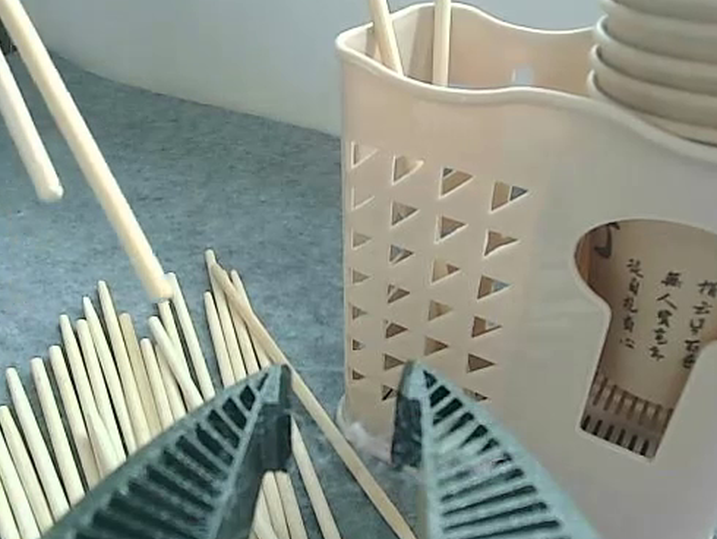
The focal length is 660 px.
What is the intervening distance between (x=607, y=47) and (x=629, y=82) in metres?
0.012

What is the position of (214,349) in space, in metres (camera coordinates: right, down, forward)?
(-0.068, 0.038, 0.311)

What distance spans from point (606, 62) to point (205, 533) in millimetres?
138

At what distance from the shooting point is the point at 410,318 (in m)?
0.225

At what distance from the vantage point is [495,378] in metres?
0.217

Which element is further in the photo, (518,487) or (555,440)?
(555,440)

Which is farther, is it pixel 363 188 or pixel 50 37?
pixel 50 37

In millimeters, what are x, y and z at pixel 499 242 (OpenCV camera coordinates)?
(40, -8, 191)

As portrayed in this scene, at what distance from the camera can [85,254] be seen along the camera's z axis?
1.250 feet

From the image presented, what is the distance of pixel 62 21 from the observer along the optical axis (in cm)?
64.7

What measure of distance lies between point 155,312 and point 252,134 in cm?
23.9

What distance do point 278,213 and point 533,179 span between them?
0.272m

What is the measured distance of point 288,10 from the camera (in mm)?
513

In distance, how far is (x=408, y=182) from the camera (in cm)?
19.7

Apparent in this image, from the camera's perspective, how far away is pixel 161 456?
0.335 feet

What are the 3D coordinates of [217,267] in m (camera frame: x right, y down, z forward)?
(-0.078, -0.001, 0.362)

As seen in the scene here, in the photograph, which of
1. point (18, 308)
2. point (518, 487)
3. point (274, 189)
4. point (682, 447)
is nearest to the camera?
point (518, 487)

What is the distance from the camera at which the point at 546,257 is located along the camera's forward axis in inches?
7.24

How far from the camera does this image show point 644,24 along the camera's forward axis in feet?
0.480

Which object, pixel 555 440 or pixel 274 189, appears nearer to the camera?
pixel 555 440

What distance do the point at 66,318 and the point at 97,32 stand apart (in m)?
0.412

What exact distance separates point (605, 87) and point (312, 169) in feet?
1.104

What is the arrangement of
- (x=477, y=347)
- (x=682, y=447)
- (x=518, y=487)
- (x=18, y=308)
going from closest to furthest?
(x=518, y=487), (x=682, y=447), (x=477, y=347), (x=18, y=308)
